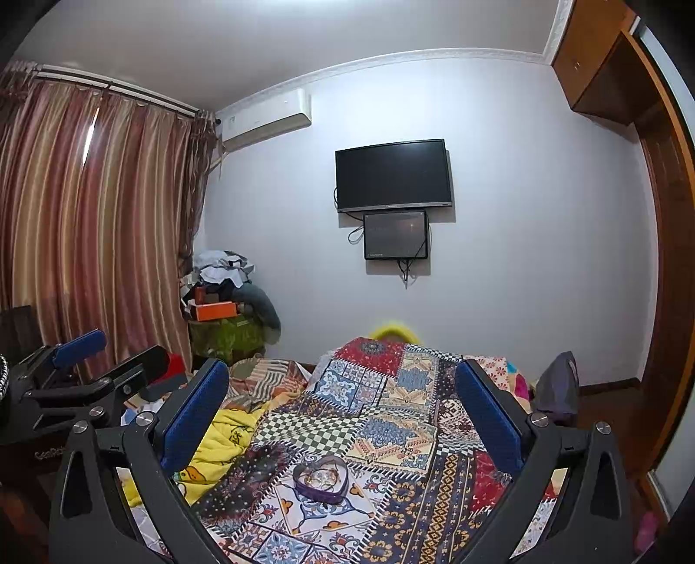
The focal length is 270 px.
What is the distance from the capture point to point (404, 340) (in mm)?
1683

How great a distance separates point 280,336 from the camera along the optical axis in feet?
6.702

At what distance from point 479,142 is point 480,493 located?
176.8 centimetres

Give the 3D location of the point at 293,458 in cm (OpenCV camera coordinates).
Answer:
(-9.2, 34.8, 45.9)

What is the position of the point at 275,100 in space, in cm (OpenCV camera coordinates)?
(-50.1, -148.1, 170.4)

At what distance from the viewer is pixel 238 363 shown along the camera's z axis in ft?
4.575

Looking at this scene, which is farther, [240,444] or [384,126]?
[384,126]

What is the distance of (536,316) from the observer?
1.338 m

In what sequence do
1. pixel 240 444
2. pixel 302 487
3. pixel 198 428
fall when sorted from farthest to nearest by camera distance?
pixel 240 444 → pixel 302 487 → pixel 198 428

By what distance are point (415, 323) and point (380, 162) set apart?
105.0 cm

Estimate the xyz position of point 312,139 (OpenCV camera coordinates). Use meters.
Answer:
(-0.190, -1.099, 1.772)

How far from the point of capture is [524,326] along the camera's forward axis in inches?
54.16

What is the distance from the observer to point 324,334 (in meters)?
1.904

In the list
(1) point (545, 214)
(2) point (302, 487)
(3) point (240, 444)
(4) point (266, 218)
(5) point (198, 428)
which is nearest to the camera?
(5) point (198, 428)

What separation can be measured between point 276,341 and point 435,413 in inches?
61.57

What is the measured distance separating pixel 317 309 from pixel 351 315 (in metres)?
0.254

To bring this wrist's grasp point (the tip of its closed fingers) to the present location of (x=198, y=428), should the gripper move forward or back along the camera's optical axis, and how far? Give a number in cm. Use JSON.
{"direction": "back", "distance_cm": 4.1}

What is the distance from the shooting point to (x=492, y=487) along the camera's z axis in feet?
1.002

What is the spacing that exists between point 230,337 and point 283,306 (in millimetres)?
482

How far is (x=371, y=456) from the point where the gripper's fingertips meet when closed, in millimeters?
442

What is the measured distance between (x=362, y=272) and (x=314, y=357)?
29.15 inches

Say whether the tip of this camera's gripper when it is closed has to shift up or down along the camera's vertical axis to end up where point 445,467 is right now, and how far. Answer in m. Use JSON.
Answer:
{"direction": "down", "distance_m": 0.302}

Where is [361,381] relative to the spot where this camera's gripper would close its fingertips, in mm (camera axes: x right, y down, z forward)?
(77, 286, 746)

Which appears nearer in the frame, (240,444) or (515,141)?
(240,444)

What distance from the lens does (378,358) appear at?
969mm

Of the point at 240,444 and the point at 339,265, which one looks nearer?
the point at 240,444

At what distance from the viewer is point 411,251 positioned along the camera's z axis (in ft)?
5.054
